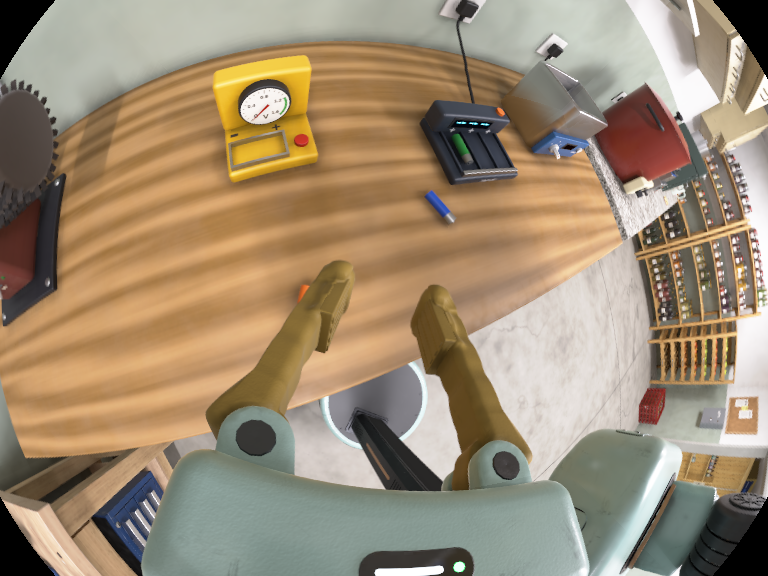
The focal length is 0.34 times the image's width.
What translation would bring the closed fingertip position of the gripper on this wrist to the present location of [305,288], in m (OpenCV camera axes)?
(-0.080, -0.005, 0.123)

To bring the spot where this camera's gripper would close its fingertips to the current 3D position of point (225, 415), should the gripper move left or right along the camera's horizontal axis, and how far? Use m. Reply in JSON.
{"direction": "left", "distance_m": 0.039}

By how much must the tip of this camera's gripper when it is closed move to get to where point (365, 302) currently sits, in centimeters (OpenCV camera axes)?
(-2.0, 1.0, 15.3)

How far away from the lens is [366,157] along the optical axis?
318 mm

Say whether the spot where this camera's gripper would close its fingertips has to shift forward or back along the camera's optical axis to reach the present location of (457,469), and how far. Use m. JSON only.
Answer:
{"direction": "back", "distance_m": 0.071}

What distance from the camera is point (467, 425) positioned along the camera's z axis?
7.8 cm

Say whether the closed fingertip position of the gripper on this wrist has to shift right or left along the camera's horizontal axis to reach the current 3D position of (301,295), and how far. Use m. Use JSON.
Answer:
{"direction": "left", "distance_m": 0.083}

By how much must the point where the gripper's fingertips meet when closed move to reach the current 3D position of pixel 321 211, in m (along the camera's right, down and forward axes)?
(-0.072, -0.094, 0.153)

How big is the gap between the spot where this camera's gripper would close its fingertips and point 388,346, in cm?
16.4

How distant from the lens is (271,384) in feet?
0.207

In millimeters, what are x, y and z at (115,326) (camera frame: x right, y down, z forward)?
(-317, 45, 192)

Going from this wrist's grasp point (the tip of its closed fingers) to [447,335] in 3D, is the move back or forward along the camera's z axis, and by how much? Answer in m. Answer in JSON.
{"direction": "back", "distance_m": 0.032}

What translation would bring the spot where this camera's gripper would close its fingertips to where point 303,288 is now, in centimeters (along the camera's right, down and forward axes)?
(-8.2, -0.5, 12.3)

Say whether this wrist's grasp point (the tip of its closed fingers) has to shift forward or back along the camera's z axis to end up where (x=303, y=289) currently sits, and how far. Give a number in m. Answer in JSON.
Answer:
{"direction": "forward", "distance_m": 0.122}

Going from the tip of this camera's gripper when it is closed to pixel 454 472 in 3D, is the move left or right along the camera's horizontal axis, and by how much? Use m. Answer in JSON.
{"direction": "right", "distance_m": 0.022}

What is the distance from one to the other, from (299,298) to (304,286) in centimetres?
1.3

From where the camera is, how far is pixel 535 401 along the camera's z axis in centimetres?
139.1

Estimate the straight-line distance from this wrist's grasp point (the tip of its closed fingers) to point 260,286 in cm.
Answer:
17.9
